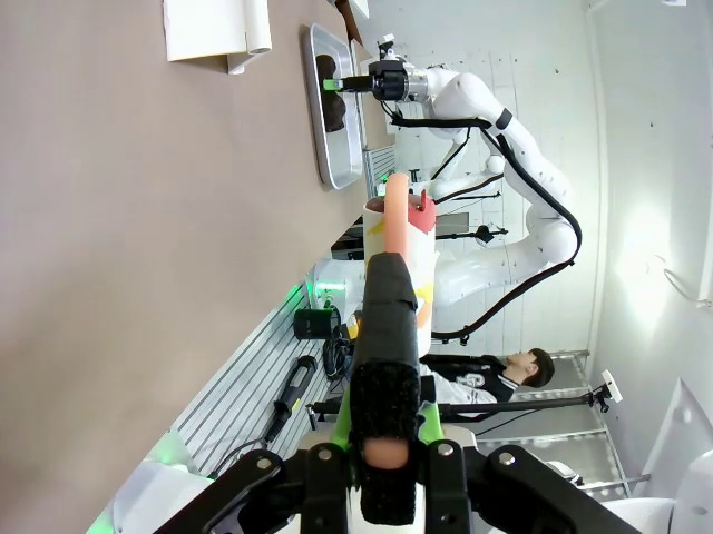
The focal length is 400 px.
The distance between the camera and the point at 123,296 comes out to 0.29 m.
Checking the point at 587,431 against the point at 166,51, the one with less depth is the point at 166,51.
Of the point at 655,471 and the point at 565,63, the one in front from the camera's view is the point at 655,471.
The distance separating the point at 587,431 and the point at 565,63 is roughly 3.51 m.
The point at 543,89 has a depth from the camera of 3.33 m.
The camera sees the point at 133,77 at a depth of 0.30 m.
